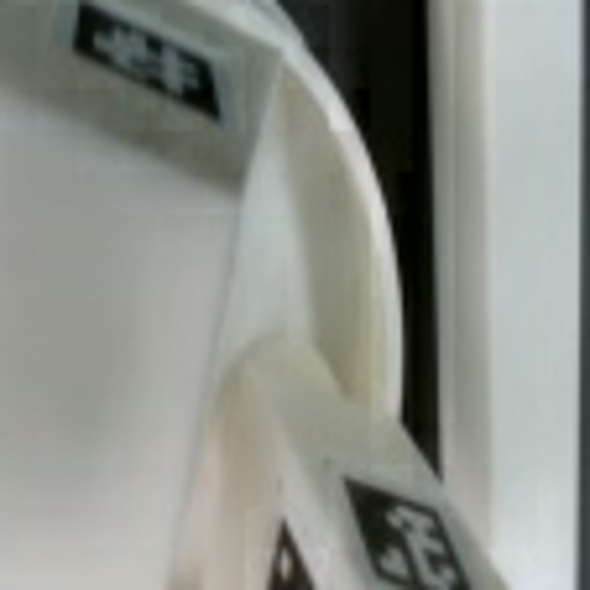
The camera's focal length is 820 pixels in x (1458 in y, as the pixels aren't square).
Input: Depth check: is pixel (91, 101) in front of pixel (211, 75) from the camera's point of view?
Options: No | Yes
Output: Yes
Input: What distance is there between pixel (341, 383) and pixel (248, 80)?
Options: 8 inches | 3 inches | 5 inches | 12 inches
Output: 3 inches
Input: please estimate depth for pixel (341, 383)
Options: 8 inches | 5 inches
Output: 8 inches
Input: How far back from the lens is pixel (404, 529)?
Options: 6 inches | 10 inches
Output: 6 inches
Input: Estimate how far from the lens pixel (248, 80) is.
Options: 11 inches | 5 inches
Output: 5 inches
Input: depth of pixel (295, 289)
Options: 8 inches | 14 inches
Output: 8 inches
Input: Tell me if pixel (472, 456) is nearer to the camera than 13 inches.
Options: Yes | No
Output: Yes
